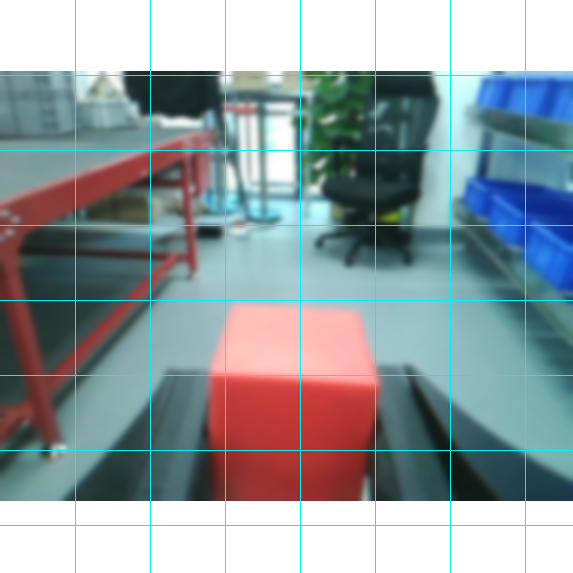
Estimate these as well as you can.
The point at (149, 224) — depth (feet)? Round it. about 12 ft
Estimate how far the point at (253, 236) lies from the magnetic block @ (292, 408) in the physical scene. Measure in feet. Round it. about 11 ft
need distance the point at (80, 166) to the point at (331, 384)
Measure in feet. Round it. about 6 ft
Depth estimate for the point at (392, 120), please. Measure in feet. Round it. about 9 ft
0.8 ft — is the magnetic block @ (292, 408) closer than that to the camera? yes
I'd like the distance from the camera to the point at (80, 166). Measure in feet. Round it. about 5 ft
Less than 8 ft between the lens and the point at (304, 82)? no
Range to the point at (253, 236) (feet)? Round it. about 11 ft
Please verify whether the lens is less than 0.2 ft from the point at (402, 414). no
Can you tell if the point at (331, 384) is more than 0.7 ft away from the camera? no
